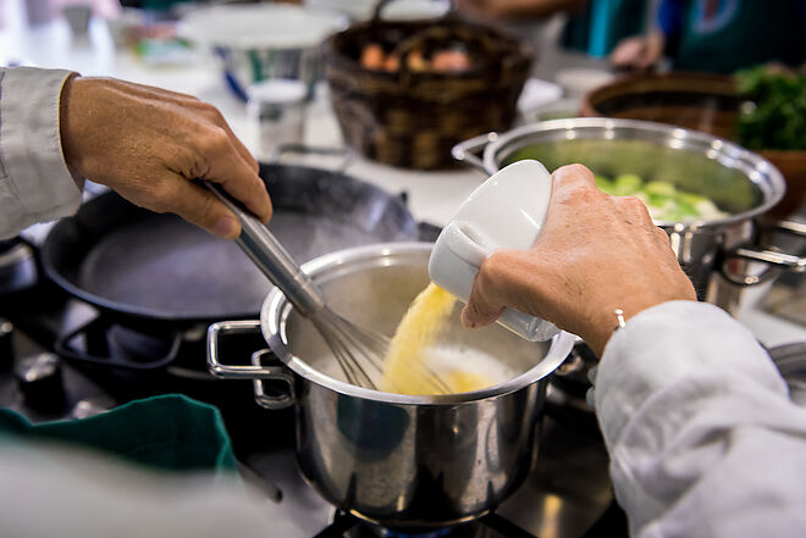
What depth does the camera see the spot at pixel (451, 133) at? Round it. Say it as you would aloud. One hundred eleven centimetres
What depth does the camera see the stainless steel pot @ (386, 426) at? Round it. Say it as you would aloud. Sixty centimetres
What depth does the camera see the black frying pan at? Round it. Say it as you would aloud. Ninety-one centimetres
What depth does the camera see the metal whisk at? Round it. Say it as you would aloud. Sixty-eight centimetres
